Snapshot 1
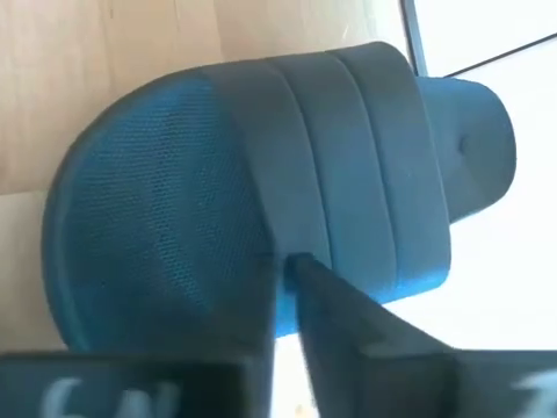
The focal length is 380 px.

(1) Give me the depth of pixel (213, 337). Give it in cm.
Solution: 6.0
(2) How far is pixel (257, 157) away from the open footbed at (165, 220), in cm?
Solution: 3.4
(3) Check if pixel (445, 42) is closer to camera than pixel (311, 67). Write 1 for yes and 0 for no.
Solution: 0
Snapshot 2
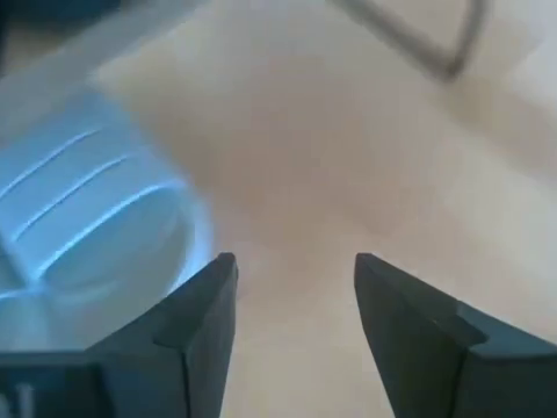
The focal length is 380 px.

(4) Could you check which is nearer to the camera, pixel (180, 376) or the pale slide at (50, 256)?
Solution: pixel (180, 376)
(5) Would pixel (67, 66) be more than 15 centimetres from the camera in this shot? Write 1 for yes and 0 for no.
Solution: 1
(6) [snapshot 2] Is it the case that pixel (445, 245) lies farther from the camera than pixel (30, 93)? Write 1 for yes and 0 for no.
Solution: 0
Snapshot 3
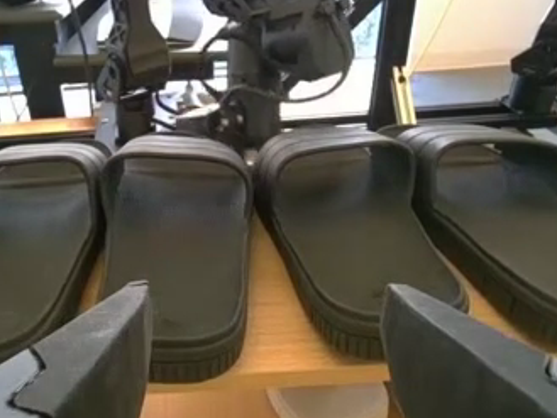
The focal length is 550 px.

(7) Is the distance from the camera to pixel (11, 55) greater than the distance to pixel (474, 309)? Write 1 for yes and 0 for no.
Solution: 1
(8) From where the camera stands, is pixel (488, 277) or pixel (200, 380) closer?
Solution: pixel (200, 380)
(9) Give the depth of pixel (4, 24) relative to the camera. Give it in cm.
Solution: 93.4
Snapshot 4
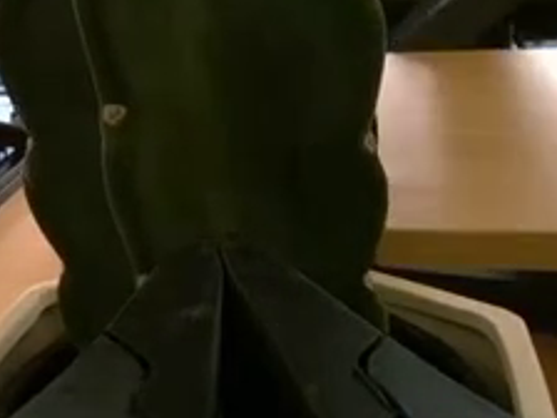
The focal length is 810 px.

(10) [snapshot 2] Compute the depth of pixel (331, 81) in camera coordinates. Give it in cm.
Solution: 25.9
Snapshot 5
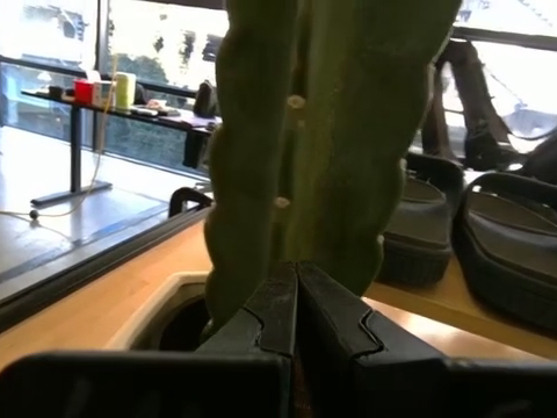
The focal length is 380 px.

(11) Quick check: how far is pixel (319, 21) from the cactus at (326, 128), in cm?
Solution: 3.0
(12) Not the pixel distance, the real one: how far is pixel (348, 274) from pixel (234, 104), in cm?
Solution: 6.8
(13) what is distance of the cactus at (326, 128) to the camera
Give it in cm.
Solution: 11.4
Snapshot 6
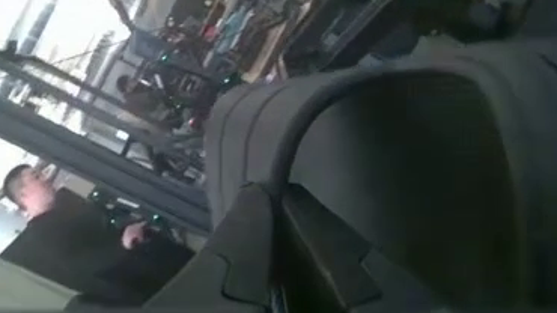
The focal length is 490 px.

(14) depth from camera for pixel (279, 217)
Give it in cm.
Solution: 9.3
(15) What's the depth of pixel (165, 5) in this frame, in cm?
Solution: 381.6
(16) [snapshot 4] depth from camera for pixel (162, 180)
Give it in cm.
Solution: 11.4
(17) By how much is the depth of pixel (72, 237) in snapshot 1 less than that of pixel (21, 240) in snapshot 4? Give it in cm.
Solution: 43.7
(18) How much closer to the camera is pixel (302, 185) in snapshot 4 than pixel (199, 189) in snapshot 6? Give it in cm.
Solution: 44.1
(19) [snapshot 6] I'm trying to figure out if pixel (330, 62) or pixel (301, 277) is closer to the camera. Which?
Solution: pixel (301, 277)
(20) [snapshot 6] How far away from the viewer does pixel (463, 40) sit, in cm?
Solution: 61.5
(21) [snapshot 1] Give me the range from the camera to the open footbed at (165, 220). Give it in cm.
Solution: 11.2
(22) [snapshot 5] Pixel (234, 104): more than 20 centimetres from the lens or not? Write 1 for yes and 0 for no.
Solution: 0
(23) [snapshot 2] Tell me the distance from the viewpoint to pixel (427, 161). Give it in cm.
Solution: 22.4
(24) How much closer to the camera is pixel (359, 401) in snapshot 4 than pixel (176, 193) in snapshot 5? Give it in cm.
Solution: 62.3
